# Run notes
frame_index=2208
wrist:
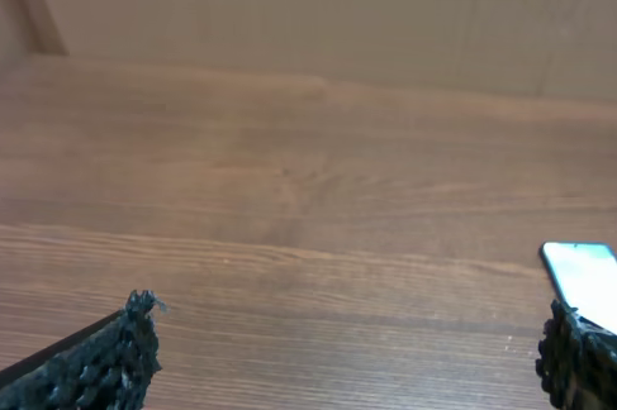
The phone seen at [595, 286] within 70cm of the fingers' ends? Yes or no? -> yes
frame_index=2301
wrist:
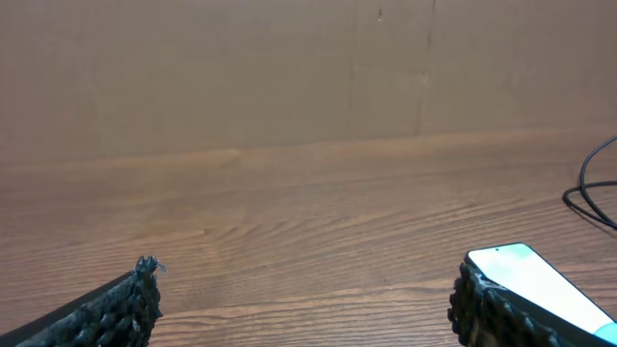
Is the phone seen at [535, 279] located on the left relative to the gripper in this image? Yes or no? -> no
